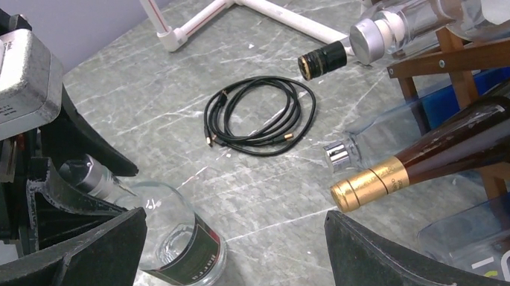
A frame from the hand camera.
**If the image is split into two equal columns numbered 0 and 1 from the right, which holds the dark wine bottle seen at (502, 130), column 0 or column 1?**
column 0

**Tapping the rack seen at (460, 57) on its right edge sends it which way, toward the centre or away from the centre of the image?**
toward the centre

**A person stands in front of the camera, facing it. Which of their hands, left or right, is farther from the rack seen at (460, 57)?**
right

